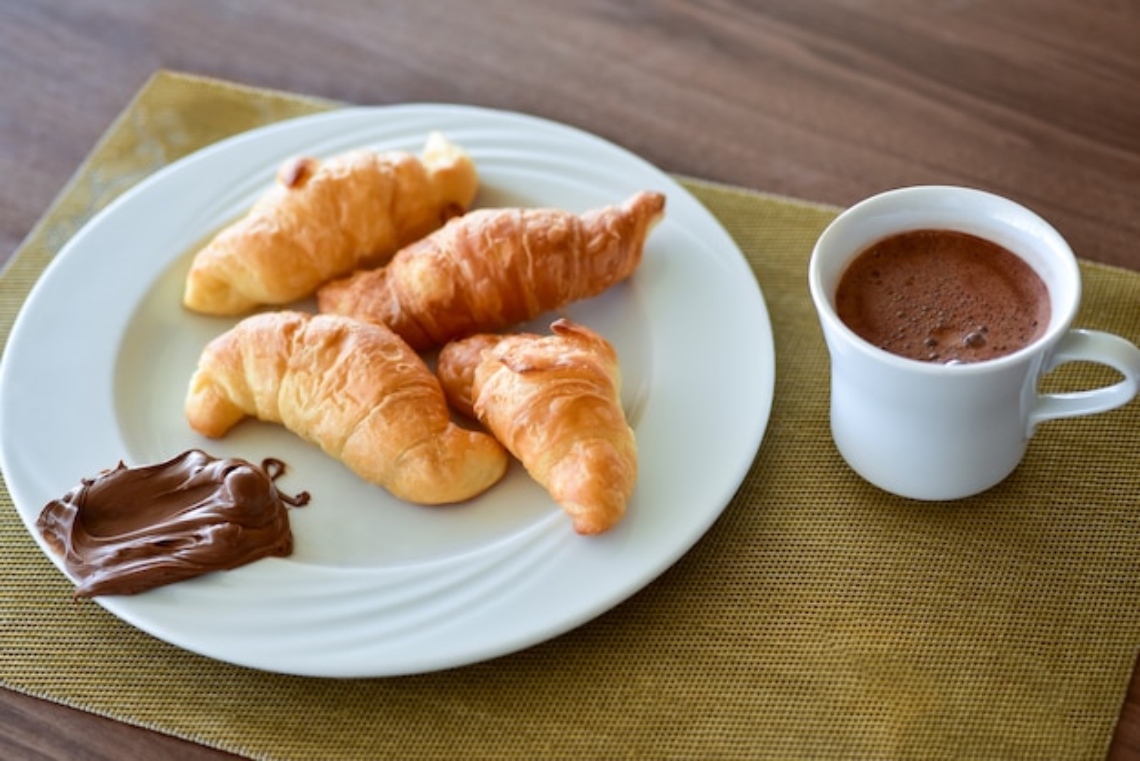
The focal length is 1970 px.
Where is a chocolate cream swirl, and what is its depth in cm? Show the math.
Location: (168, 523)
Edges: (48, 543), (306, 499)
Size in the image = sqrt((306 - 48)^2 + (543 - 499)^2) = 262 px
True size: about 8.3 cm
Depth = focal length * true size / size in the image = 1970 * 8.3 / 262 = 62.4 cm
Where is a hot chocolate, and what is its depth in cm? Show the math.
Location: (942, 297)
Edges: (838, 288), (1049, 308)
Size in the image = sqrt((1049 - 838)^2 + (308 - 288)^2) = 212 px
True size: about 6.7 cm
Depth = focal length * true size / size in the image = 1970 * 6.7 / 212 = 62.3 cm
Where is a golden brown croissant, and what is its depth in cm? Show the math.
Location: (496, 268)
Edges: (321, 308), (660, 217)
Size in the image = sqrt((660 - 321)^2 + (308 - 217)^2) = 351 px
True size: about 12.1 cm
Depth = focal length * true size / size in the image = 1970 * 12.1 / 351 = 67.9 cm
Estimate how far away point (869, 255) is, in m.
0.63
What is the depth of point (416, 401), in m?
0.64
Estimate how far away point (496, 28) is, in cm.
83.2
